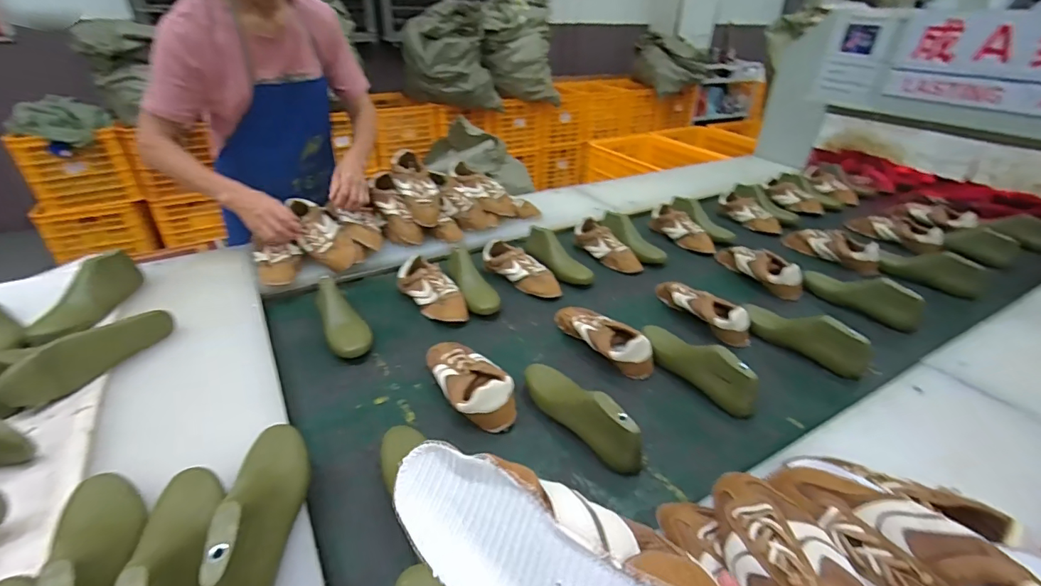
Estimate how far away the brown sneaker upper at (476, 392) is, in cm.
81.2
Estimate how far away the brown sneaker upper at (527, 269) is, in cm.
114.4
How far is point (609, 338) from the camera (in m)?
0.896
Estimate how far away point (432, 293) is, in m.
1.017
